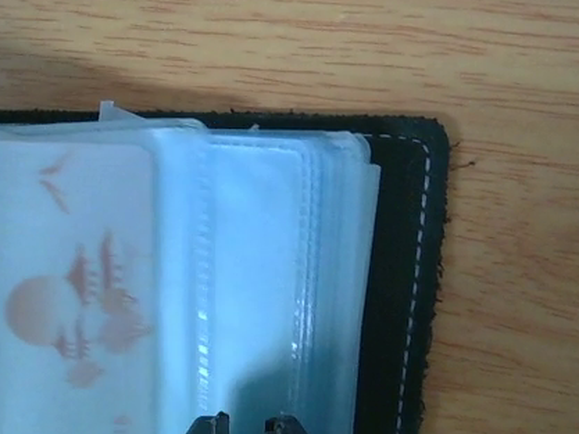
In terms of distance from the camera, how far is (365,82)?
9.6cm

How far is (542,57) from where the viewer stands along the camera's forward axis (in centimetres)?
8.9

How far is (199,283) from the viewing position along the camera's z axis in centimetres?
9.5

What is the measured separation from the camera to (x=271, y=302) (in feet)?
0.298

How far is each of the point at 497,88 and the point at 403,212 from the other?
2.4 centimetres

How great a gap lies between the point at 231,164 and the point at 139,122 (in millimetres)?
24

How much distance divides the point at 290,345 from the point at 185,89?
0.173 ft

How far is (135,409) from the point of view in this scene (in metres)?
0.099

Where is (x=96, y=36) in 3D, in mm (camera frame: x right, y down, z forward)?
(-39, -37, 111)

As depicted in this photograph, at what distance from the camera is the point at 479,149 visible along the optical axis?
0.092 metres

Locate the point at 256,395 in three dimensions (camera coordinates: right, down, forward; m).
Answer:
(-0.006, 0.031, 0.093)

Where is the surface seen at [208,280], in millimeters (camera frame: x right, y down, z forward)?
(-14, 11, 94)

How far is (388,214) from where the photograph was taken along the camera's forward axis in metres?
0.093

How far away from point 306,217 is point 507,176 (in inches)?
1.30

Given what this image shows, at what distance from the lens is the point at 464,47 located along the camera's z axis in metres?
0.092

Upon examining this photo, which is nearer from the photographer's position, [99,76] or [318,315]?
[318,315]

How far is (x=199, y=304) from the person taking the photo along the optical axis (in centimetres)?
9.5

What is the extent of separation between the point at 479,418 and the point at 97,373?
0.069m

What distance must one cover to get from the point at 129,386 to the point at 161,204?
1.38 inches
